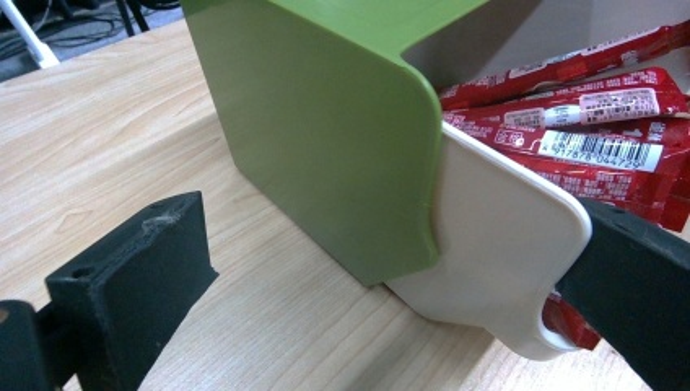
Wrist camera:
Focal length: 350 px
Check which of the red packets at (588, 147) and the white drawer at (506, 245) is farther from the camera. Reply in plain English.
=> The red packets.
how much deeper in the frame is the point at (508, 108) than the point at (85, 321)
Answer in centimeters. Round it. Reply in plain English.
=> 10 cm more distance.
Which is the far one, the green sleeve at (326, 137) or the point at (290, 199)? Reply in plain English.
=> the point at (290, 199)
